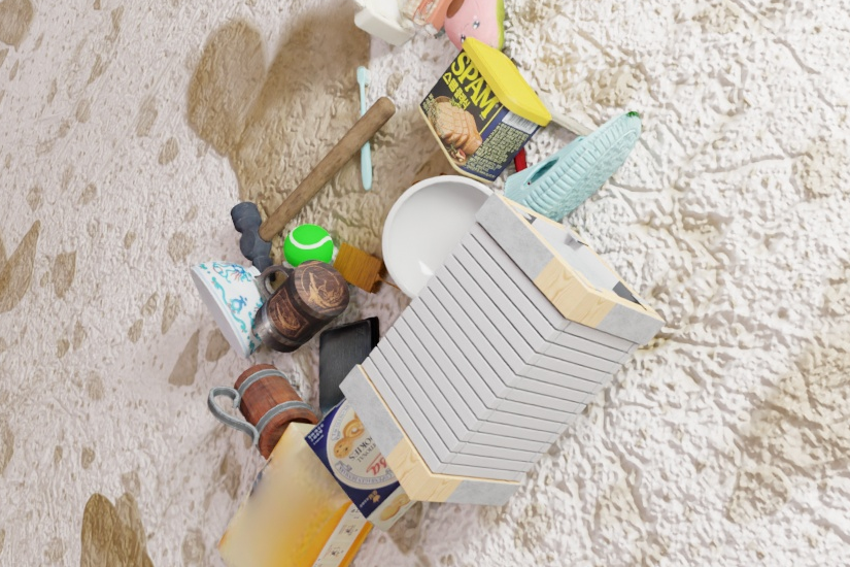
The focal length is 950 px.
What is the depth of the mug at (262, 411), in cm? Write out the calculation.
Opposite edges: (211, 389), (268, 456)
Physical span across the line of sight: about 11.1 cm
Span in pixels = sqrt((268 - 211)^2 + (456 - 389)^2) = 88 px
Distance = focal length * physical span / span in pixels = 950 * 11.1 / 88 = 119.8 cm
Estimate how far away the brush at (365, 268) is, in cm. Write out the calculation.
Opposite edges: (334, 258), (397, 287)
Physical span across the line of sight: about 8.6 cm
Span in pixels = sqrt((397 - 334)^2 + (287 - 258)^2) = 69 px
Distance = focal length * physical span / span in pixels = 950 * 8.6 / 69 = 118.4 cm
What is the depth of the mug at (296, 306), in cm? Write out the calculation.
Opposite edges: (261, 306), (347, 306)
Physical span across the line of sight: about 11.0 cm
Span in pixels = 347 - 261 = 86 px
Distance = focal length * physical span / span in pixels = 950 * 11.0 / 86 = 121.5 cm
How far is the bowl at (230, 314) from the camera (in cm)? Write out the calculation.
Opposite edges: (197, 264), (250, 355)
Physical span across the line of sight: about 14.3 cm
Span in pixels = sqrt((250 - 197)^2 + (355 - 264)^2) = 105 px
Distance = focal length * physical span / span in pixels = 950 * 14.3 / 105 = 129.4 cm
